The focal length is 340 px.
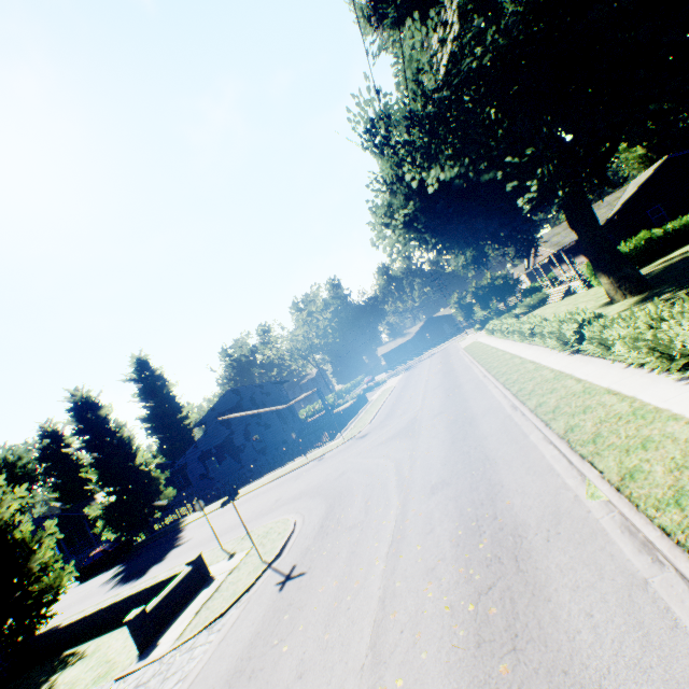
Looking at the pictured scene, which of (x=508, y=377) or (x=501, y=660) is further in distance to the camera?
(x=508, y=377)

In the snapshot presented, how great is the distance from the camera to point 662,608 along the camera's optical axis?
378cm

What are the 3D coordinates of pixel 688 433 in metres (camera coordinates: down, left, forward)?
(1.55, -6.01, 6.02)

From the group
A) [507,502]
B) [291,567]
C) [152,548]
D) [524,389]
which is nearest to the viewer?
[507,502]

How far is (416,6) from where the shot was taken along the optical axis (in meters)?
15.8

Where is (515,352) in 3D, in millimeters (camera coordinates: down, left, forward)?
(498, -10533, 21266)

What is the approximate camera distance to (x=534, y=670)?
3.87 meters

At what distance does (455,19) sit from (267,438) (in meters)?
33.7

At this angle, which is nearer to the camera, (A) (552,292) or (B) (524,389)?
(B) (524,389)

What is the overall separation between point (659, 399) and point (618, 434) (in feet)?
4.74

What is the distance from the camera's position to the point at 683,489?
4.97 meters

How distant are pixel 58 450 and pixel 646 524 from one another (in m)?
68.7

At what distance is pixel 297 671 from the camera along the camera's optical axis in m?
5.77

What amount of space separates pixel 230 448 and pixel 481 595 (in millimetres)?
33666

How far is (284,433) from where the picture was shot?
120ft

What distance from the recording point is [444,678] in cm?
432

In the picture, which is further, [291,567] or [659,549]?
[291,567]

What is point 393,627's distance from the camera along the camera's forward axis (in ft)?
18.3

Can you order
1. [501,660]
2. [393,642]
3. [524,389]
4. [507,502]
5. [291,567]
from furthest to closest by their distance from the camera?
[524,389] > [291,567] > [507,502] > [393,642] > [501,660]

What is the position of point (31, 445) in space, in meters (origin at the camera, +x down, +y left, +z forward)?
(14.04, 43.63, 48.06)

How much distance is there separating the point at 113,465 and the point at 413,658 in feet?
116

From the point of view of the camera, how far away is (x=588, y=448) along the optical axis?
723cm

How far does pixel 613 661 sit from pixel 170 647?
997cm
